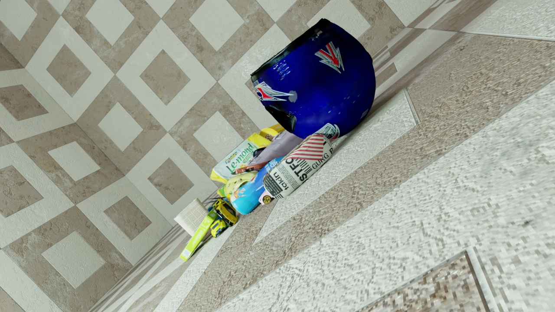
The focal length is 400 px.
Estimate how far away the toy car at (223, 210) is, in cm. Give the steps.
Edges: (215, 200), (236, 222)
Actual size: about 8.1 cm
Apparent size = sqrt((236 - 215)^2 + (222 - 200)^2) = 30 px
Depth = focal length * actual size / apparent size = 400 * 8.1 / 30 = 108.0 cm
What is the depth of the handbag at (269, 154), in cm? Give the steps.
Edges: (238, 173), (289, 131)
Actual size: about 19.8 cm
Apparent size = sqrt((289 - 238)^2 + (173 - 131)^2) = 66 px
Depth = focal length * actual size / apparent size = 400 * 19.8 / 66 = 120.0 cm
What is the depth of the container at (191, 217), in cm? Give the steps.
Edges: (181, 227), (204, 205)
Actual size: about 9.7 cm
Apparent size = sqrt((204 - 181)^2 + (227 - 205)^2) = 32 px
Depth = focal length * actual size / apparent size = 400 * 9.7 / 32 = 121.2 cm
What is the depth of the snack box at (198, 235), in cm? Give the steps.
Edges: (215, 212), (182, 259)
Actual size: about 16.4 cm
Apparent size = sqrt((215 - 182)^2 + (259 - 212)^2) = 57 px
Depth = focal length * actual size / apparent size = 400 * 16.4 / 57 = 115.1 cm
